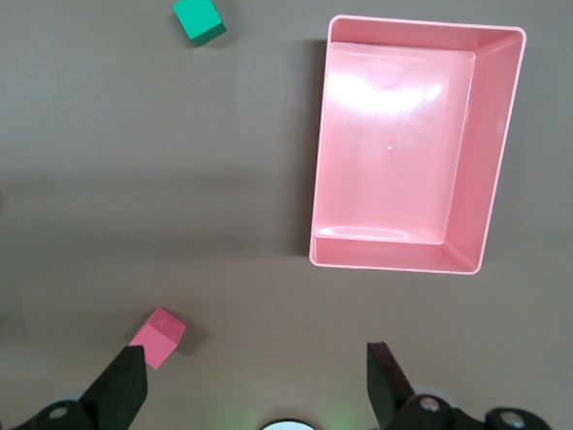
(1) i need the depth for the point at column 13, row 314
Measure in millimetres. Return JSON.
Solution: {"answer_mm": 649}
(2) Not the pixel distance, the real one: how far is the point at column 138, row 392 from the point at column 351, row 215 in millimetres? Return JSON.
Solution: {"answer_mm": 498}
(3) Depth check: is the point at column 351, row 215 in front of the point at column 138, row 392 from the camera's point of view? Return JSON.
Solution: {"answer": false}
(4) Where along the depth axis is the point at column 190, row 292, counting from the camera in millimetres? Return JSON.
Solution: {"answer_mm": 639}
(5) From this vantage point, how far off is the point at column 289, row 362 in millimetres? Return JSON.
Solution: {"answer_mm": 674}
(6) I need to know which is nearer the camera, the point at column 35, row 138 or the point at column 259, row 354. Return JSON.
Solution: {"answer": "point at column 35, row 138"}
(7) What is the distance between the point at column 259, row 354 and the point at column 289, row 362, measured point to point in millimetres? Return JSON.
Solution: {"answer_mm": 56}
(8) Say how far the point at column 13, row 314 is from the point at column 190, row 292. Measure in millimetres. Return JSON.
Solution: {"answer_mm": 320}
